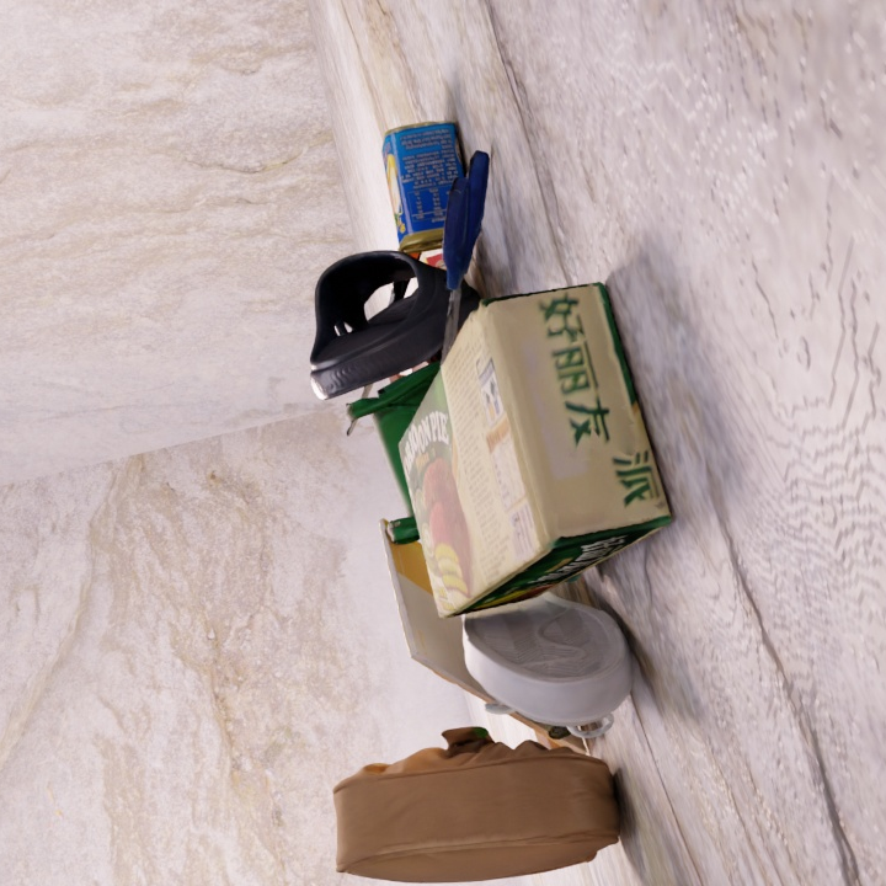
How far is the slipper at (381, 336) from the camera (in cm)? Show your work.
Opposite edges: (370, 251), (370, 385)
True span across the line of sight ≈ 9.8 cm
Span in the image = 385 - 251 = 134 px
Focal length ≈ 1130 px
Distance = focal length * true span / span in the image = 1130 * 9.8 / 134 = 82.6 cm
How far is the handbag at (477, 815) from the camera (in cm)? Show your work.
Opposite edges: (334, 804), (619, 804)
True span across the line of sight ≈ 20.8 cm
Span in the image = 619 - 334 = 285 px
Distance = focal length * true span / span in the image = 1130 * 20.8 / 285 = 82.5 cm
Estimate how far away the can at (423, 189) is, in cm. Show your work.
Opposite edges: (415, 124), (439, 249)
True span across the line of sight ≈ 9.5 cm
Span in the image = sqrt((439 - 415)^2 + (249 - 124)^2) = 127 px
Distance = focal length * true span / span in the image = 1130 * 9.5 / 127 = 84.5 cm
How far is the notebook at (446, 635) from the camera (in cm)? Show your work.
Opposite edges: (383, 520), (573, 749)
True span across the line of sight ≈ 23.5 cm
Span in the image = sqrt((573 - 383)^2 + (749 - 520)^2) = 298 px
Distance = focal length * true span / span in the image = 1130 * 23.5 / 298 = 89.1 cm
